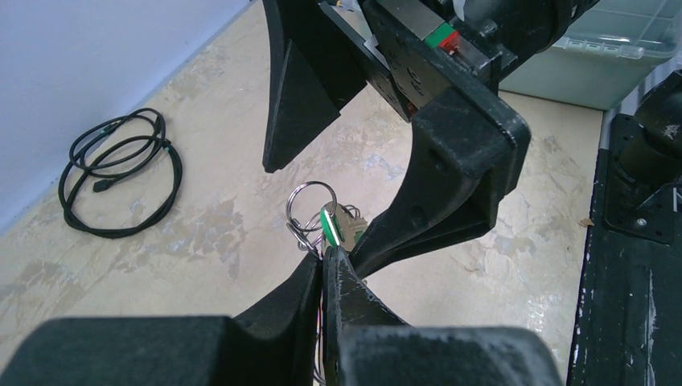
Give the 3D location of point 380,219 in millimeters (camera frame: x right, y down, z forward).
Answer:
(14, 10, 138)

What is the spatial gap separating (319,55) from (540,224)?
37.7 cm

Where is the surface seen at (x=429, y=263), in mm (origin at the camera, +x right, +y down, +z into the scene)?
(99, 80, 409)

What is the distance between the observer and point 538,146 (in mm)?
489

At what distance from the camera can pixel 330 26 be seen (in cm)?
15.6

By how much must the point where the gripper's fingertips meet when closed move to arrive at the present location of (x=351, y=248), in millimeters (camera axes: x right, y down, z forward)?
(10, 0, 10)

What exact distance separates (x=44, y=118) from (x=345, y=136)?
17.67 inches

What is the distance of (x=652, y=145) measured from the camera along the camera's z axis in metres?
0.380

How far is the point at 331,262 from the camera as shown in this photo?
0.128m

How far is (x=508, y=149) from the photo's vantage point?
80 mm

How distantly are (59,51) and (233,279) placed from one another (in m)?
0.430

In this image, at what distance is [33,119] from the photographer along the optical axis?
497 mm

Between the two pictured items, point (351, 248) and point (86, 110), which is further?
point (86, 110)

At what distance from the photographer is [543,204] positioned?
439 mm

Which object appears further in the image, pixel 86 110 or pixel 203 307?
pixel 86 110

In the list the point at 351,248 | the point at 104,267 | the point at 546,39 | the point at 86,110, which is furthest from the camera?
the point at 86,110

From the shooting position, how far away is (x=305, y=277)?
11.0 cm

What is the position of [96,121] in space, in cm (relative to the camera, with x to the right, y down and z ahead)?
(-42.1, -12.6, 57.5)

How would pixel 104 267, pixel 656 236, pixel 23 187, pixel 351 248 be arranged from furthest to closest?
pixel 23 187 > pixel 104 267 > pixel 656 236 > pixel 351 248

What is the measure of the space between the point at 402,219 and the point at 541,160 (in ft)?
1.419

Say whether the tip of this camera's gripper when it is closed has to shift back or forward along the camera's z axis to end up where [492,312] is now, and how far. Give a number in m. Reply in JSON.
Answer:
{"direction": "forward", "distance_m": 0.225}

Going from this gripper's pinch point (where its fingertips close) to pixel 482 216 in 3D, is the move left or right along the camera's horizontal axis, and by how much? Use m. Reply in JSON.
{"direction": "right", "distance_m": 0.067}

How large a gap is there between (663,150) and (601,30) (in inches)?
6.56

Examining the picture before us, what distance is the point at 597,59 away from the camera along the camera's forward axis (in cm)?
44.2

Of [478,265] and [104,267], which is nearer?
[478,265]

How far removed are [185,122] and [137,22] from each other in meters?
0.199

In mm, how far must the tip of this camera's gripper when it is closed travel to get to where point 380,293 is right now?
264
